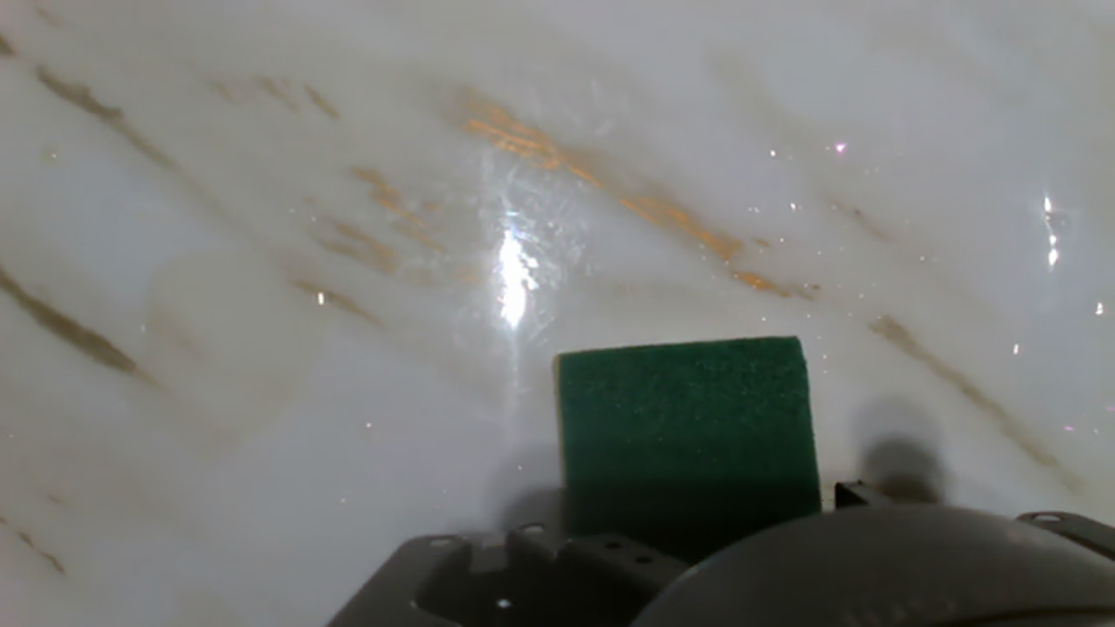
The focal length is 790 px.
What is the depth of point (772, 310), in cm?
25.4
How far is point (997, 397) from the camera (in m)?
0.255
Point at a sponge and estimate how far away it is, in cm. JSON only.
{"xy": [687, 424], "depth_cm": 22.0}
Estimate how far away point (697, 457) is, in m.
0.219
